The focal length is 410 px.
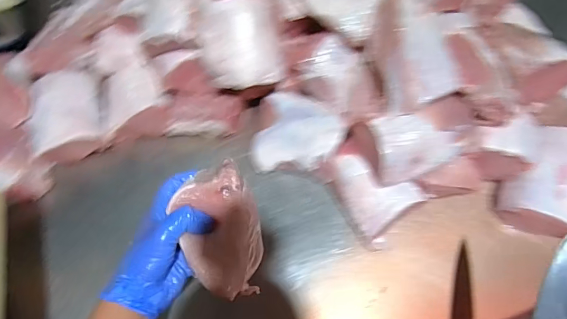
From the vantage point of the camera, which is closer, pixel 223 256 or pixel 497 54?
pixel 223 256

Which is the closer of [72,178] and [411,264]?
[411,264]

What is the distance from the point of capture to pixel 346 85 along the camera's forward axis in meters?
0.691

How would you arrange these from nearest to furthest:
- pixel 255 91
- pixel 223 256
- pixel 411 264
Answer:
pixel 223 256, pixel 411 264, pixel 255 91

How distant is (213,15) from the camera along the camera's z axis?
0.613 metres

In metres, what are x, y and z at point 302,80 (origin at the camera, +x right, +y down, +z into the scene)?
(0.033, -0.139, 0.708)

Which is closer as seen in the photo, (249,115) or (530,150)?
(530,150)

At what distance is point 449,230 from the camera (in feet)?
2.072

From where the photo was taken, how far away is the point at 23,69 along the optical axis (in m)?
0.781

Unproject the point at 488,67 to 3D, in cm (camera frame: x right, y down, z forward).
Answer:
(30.8, -13.9, 61.0)

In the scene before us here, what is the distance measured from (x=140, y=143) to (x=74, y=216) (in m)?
0.166

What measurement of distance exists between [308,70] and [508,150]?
1.098ft

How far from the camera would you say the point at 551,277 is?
1.363 feet

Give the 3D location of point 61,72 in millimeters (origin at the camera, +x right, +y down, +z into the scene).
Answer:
(-429, -168, 783)

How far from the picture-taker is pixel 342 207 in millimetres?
643

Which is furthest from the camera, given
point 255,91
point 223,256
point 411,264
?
point 255,91

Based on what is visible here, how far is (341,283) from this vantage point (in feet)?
2.018

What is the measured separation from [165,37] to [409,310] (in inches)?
21.70

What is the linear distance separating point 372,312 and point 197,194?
345mm

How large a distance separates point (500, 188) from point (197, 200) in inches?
19.64

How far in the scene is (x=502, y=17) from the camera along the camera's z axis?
0.764 metres

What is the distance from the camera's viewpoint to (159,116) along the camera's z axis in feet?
2.304

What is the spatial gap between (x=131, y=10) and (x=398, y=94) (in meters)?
0.481
